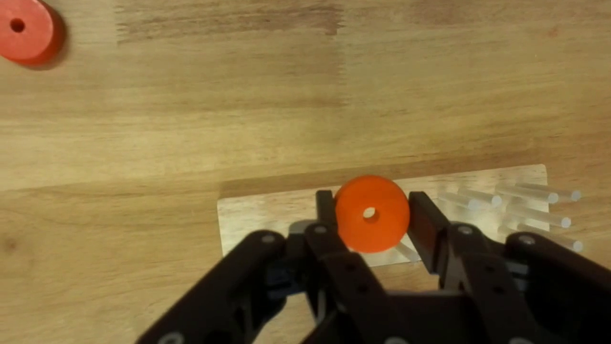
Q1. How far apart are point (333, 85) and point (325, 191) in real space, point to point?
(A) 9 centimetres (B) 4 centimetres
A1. A

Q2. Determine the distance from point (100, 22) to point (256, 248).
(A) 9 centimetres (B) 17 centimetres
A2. B

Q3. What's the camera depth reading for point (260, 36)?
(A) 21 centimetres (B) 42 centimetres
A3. A

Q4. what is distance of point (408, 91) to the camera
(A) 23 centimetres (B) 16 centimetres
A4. A

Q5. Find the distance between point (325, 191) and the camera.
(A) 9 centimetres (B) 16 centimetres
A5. B

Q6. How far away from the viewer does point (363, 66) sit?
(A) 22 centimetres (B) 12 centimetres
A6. A

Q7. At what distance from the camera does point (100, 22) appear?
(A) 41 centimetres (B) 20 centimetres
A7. B

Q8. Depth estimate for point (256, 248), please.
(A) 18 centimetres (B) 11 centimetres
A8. B

